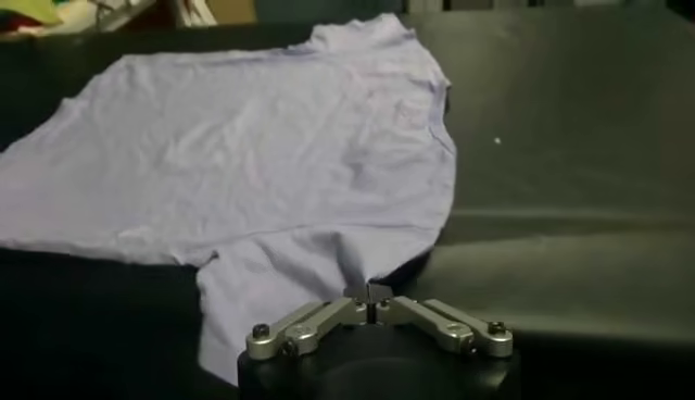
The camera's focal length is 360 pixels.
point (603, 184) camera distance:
33 centimeters
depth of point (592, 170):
34 centimeters
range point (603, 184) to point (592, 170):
2 centimeters
